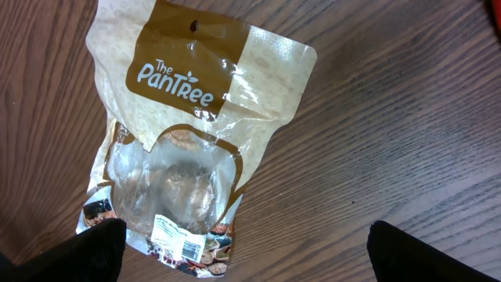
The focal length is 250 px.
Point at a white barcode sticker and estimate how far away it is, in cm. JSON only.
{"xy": [185, 244], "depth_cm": 21.8}
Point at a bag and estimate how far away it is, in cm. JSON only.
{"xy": [202, 77], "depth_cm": 16.1}
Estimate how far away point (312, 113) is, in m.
0.167
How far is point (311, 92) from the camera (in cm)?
16.2
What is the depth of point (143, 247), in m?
0.239
